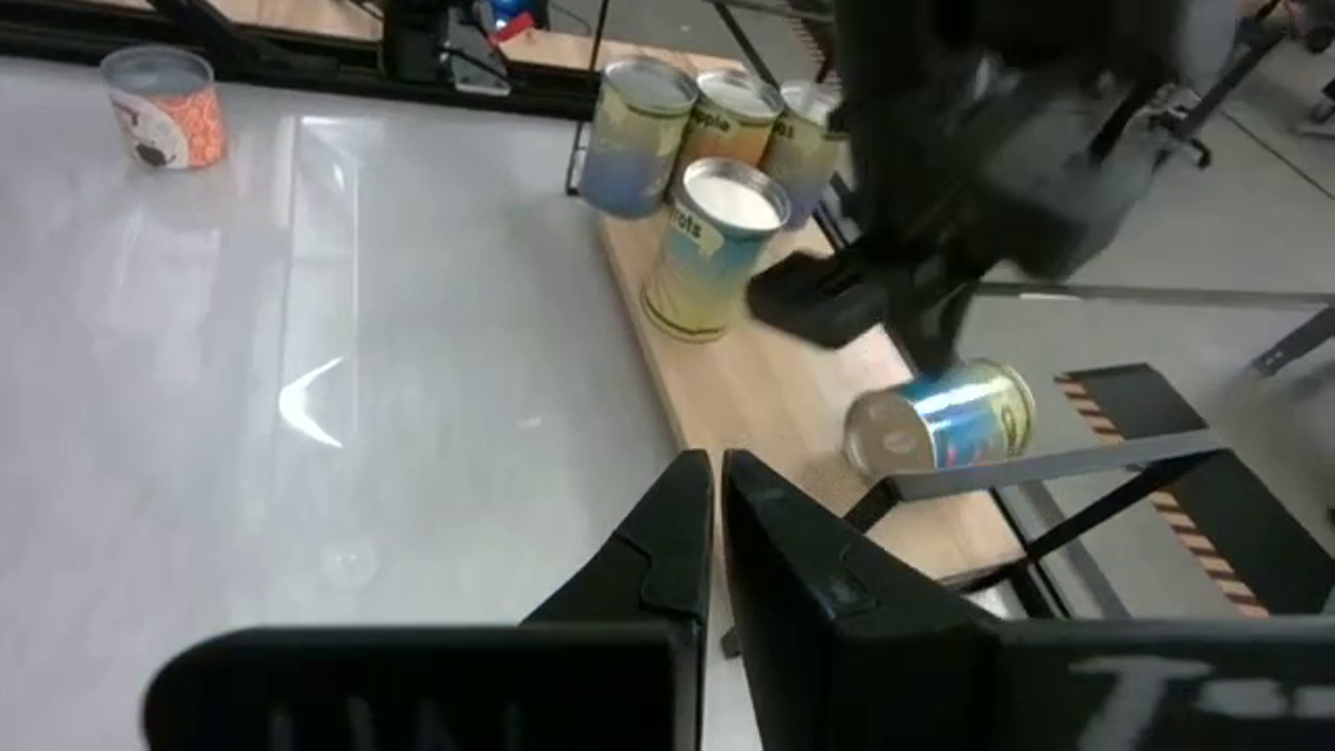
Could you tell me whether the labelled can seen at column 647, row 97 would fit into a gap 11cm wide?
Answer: Yes.
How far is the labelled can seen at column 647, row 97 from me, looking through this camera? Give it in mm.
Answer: Approximately 458mm.
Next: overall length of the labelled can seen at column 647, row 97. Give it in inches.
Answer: Around 4.4in, longest side.
